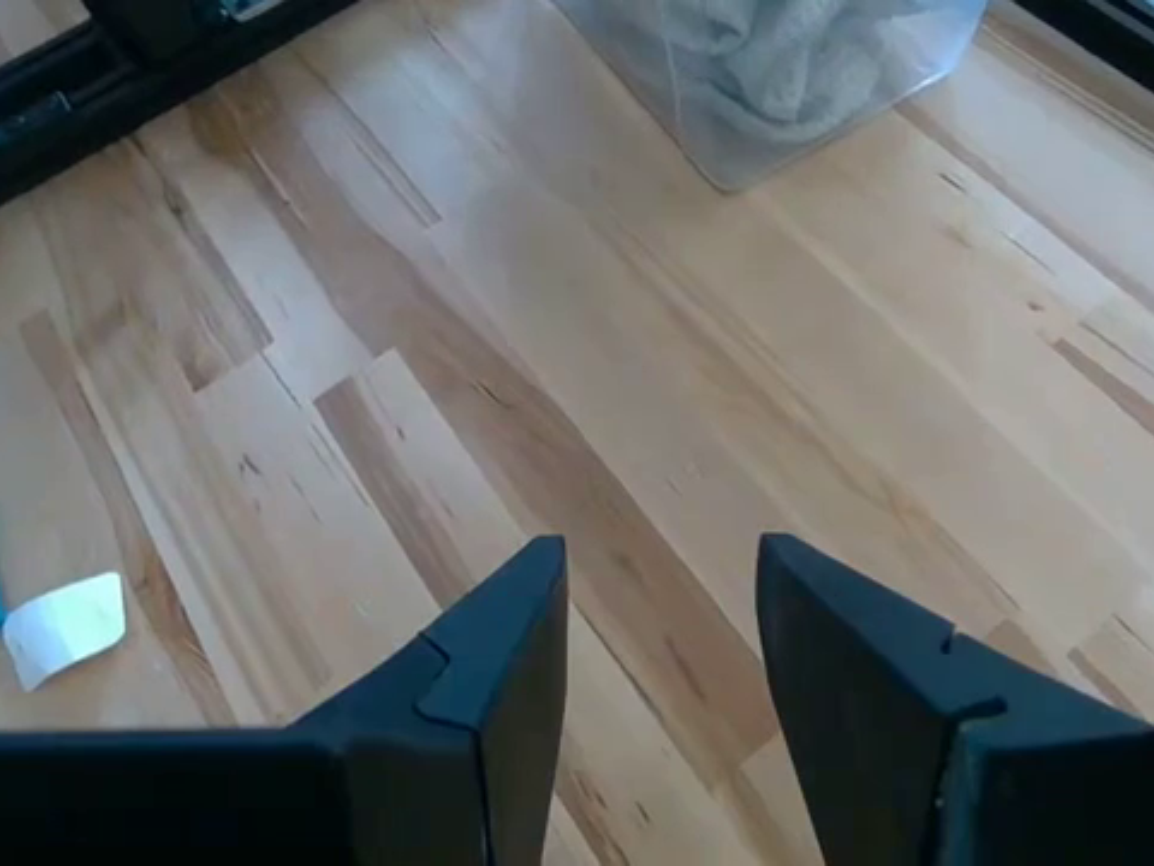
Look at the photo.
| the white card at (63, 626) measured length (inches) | 1.9 |
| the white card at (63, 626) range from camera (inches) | 12.4 |
